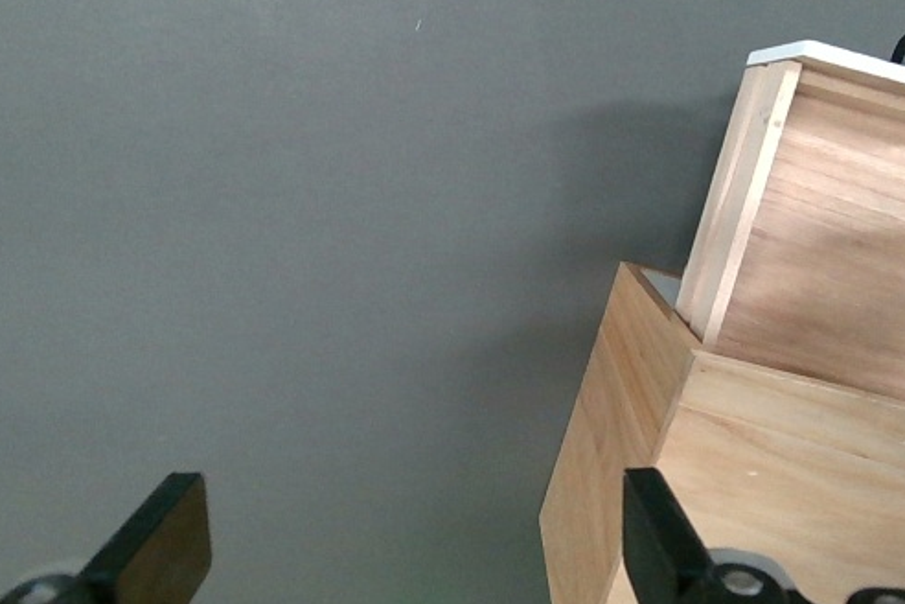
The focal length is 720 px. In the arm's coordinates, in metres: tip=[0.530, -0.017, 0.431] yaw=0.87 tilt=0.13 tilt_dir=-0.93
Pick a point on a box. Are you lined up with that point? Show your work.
Box: pixel (826, 534)
Going straight down, the gripper lands at: (466, 208)
Offset right in the picture ≈ 0.218 m
Offset up in the picture ≈ -0.168 m
Picture right, in the arm's axes = (cos(yaw), sin(yaw)) = (cos(0.87), sin(0.87)) = (0.645, 0.764)
Picture up, in the arm's axes = (-sin(yaw), cos(yaw)) = (-0.764, 0.645)
Move = offset right × picture right + offset up × picture up = 0.218 × (0.645, 0.764) + (-0.168) × (-0.764, 0.645) = (0.269, 0.058) m
New position = tip + move = (0.530, -0.017) + (0.269, 0.058) = (0.799, 0.041) m
Length of the move = √(0.269² + 0.058²) = 0.275 m
Lined up (within 0.02 m)? 0.275 ≥ 0.02, so no
